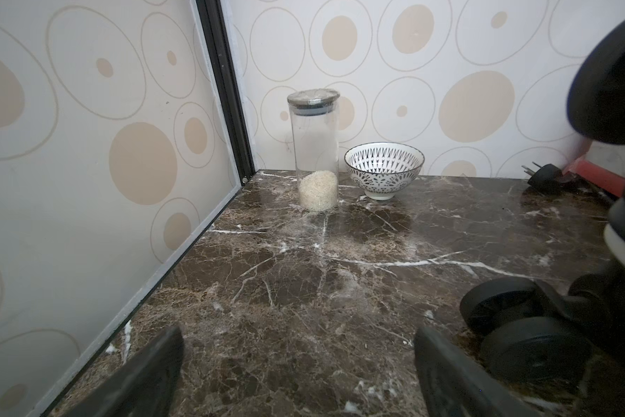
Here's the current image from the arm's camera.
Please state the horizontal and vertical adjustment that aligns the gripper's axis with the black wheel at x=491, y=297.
Right: 0.147 m and down: 0.052 m.

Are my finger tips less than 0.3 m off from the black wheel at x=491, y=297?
Yes.

